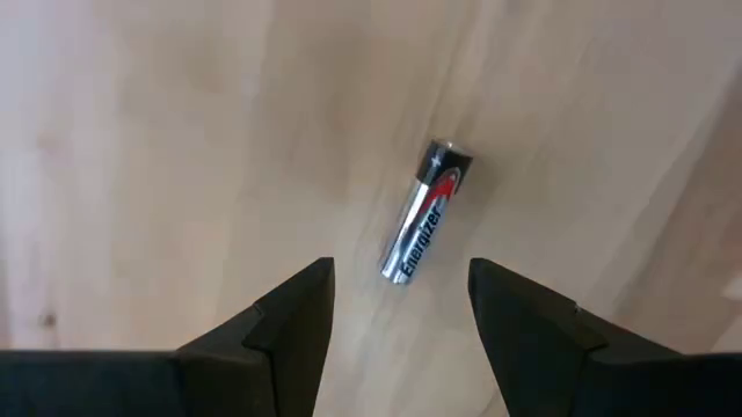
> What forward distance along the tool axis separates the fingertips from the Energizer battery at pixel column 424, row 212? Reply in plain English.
To be level with the Energizer battery at pixel column 424, row 212, the gripper must still advance 2.1 centimeters.
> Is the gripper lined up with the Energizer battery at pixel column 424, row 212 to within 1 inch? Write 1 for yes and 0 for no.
1
